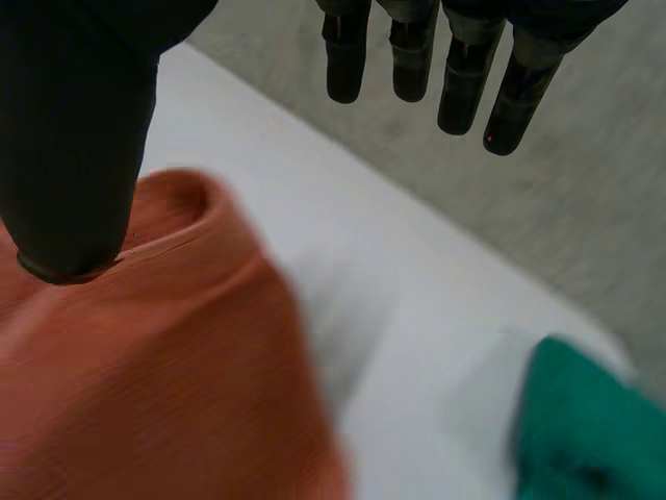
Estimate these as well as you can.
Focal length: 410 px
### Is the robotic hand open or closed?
The hand is open, with its thumb held apart from its fingers.

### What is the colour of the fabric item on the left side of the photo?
Reddish orange

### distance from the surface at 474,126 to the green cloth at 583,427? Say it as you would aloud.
Forty-two centimetres

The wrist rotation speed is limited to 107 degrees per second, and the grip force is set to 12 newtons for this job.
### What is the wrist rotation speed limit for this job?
The wrist rotation speed limit is 107 degrees per second.

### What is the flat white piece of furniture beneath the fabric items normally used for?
It is normally used as a surface on which to place or work on items.

